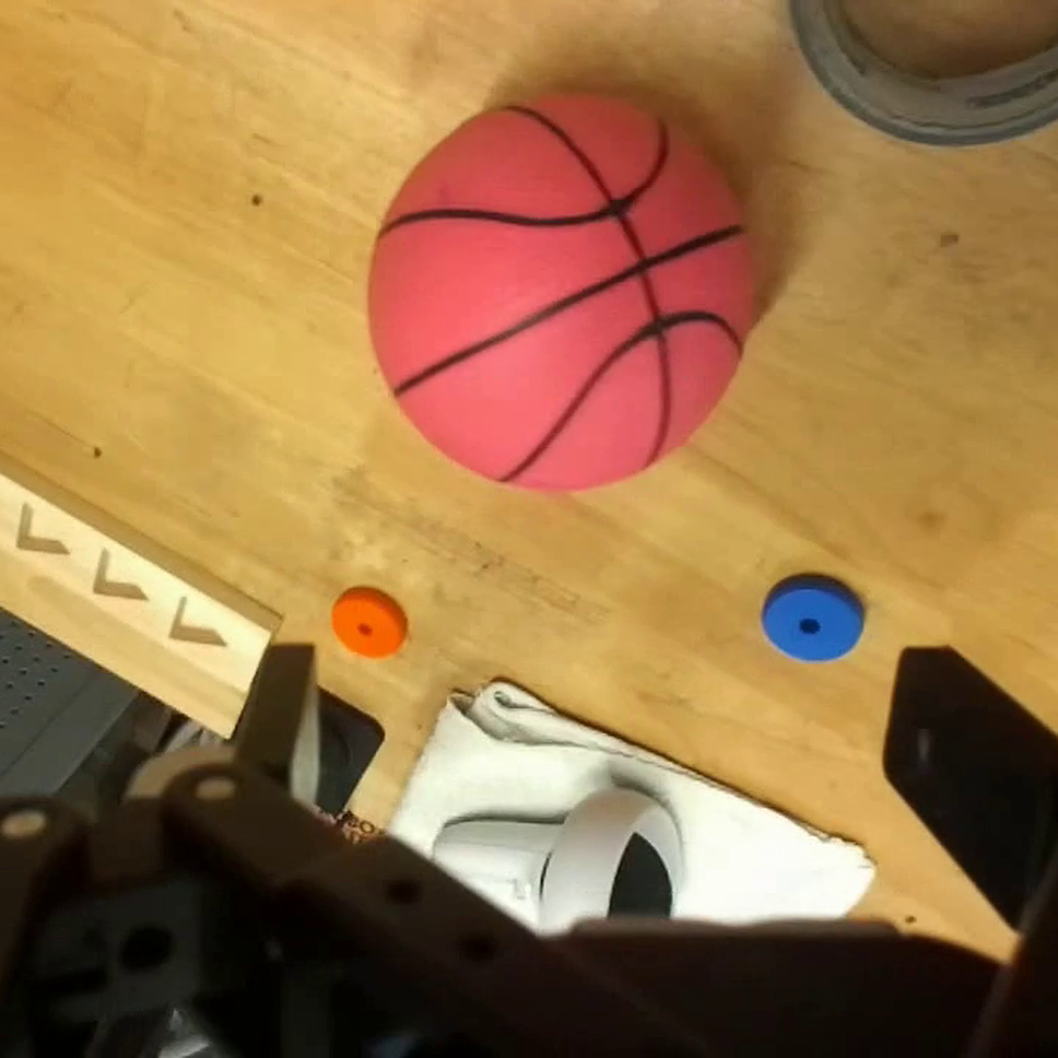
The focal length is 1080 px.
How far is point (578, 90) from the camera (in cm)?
36.3
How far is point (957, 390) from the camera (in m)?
0.370
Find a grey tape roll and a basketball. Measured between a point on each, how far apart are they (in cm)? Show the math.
Grey tape roll: at (944, 115), depth ~ 28.6 cm
Basketball: at (562, 296), depth ~ 28.8 cm
Difference across the image ~ 11.1 cm
Depth difference = 28.8 - 28.6 = 0.2 cm
Straight-line distance = sqrt(difference across the image**2 + depth difference**2) = sqrt(11.1**2 + 0.2**2) = 11.1 cm
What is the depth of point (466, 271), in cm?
29.2
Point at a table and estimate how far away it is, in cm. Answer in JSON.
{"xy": [1046, 470], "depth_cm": 37.4}
